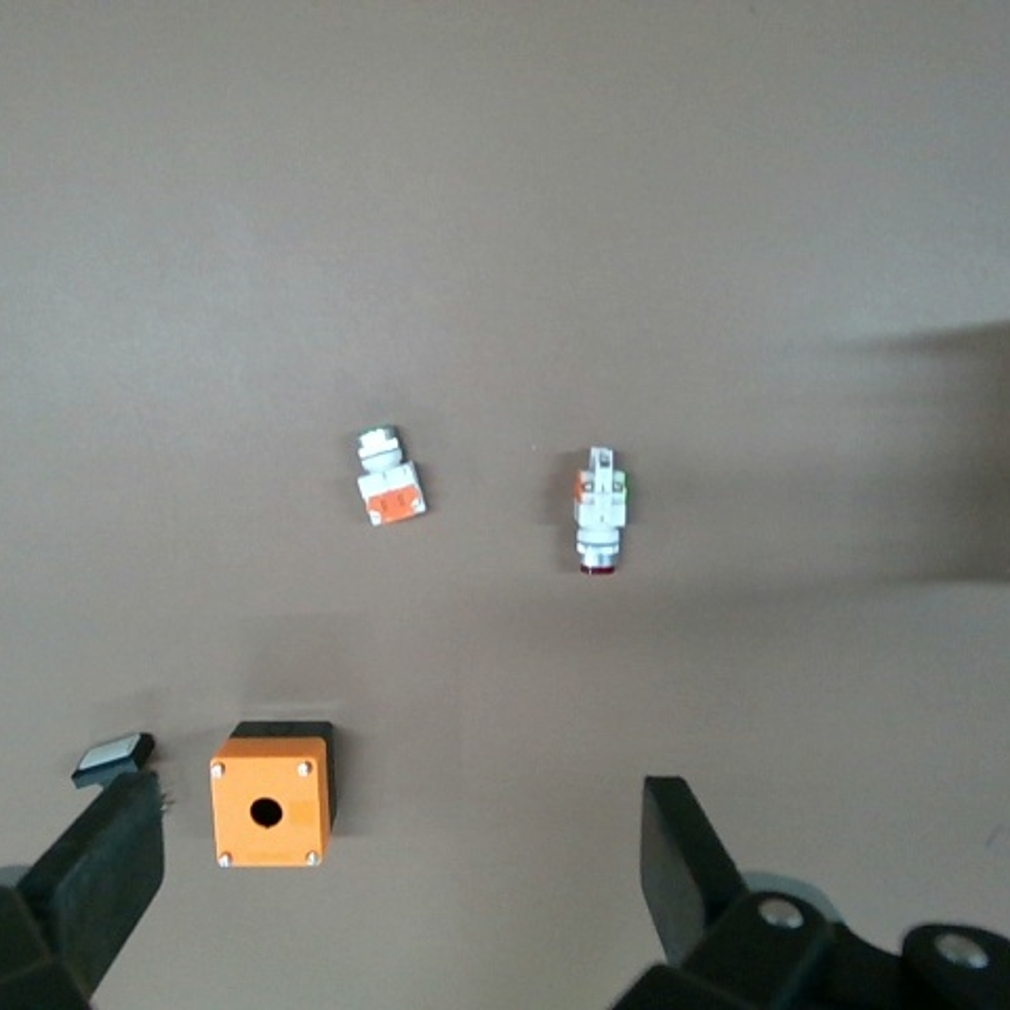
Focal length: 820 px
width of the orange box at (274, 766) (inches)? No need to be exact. 3in.
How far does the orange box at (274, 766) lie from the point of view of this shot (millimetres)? 535mm.
